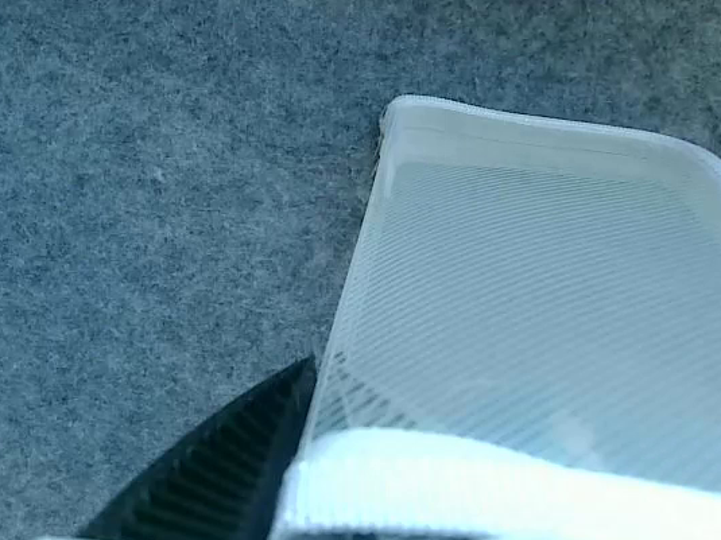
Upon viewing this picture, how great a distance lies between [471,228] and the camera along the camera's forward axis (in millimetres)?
242

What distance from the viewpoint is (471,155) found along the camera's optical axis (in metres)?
0.25

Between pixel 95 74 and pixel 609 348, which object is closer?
pixel 609 348

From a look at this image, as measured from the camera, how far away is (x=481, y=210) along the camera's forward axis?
0.805 feet

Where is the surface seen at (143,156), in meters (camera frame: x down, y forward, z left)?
(-0.048, 0.256, 0.092)

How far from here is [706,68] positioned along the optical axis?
26.5cm

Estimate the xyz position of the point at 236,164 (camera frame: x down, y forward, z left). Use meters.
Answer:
(-0.045, 0.258, 0.053)

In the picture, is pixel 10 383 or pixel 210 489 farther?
pixel 10 383

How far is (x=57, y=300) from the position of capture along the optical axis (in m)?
0.26

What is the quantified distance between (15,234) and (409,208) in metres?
0.17

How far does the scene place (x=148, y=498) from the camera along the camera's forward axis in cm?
8.9

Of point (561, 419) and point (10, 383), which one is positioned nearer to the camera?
point (561, 419)

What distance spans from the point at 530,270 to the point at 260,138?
123 mm

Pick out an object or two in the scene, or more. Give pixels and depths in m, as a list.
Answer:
- pouch [538,300]: 0.229 m

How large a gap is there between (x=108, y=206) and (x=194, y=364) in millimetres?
76

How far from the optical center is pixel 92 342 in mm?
257

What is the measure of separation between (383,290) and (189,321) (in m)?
0.09

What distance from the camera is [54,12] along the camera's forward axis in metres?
0.25
